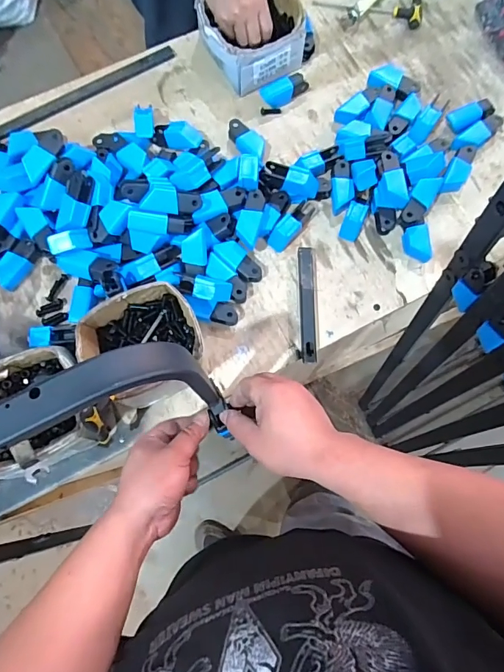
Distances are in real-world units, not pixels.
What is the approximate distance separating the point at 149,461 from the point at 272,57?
2.219ft

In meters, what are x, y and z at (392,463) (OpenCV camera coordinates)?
(0.122, 0.110, 0.366)

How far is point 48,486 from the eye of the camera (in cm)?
59.2

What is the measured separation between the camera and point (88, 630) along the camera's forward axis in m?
0.33

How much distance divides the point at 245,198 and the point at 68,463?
0.47 m

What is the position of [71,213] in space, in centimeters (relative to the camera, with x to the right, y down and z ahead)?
(-25.5, -17.3, 59.8)

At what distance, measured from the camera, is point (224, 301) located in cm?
64.2

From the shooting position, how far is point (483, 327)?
21.97 inches

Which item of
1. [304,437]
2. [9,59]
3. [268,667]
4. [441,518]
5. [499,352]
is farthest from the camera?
[9,59]

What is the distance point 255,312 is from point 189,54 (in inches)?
20.15

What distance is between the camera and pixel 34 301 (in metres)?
0.66

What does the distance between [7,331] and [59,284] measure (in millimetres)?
105

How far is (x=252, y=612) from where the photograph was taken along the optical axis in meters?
0.28

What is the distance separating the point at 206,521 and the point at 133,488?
98.5cm

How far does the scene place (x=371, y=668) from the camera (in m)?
0.23

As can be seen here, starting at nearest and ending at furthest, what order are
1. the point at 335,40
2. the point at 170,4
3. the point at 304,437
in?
the point at 304,437
the point at 335,40
the point at 170,4

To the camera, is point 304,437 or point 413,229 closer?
point 304,437

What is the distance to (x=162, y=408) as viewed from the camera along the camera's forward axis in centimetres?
61.4

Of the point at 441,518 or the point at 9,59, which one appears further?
the point at 9,59

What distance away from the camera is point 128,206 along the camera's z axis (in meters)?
0.61

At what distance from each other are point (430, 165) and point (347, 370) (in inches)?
34.49

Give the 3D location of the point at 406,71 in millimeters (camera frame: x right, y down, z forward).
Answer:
(289, -494, 790)
